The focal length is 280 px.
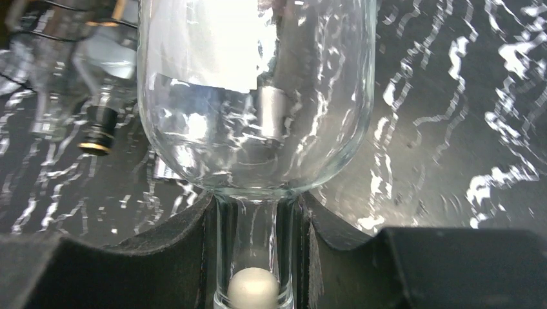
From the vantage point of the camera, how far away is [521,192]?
0.249 metres

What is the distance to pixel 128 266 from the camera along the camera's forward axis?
0.150ft

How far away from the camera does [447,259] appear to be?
0.105ft

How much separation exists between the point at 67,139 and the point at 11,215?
11.5 cm

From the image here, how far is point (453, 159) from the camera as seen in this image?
269mm

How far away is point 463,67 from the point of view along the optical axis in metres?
0.295

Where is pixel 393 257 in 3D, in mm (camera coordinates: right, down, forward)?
(15, 12, 34)

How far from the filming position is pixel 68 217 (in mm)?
333

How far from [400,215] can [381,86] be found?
14.0 centimetres

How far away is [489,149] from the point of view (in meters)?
0.265

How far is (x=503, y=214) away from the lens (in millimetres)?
247

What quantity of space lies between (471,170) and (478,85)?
3.64 inches

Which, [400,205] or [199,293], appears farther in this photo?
[400,205]

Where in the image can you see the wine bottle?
(258, 96)

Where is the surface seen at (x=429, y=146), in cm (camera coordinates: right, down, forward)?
(15.5, -1.1, 27.7)

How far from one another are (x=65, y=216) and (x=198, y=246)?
0.341 metres

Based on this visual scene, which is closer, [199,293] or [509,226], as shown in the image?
[199,293]

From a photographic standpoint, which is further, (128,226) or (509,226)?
(128,226)
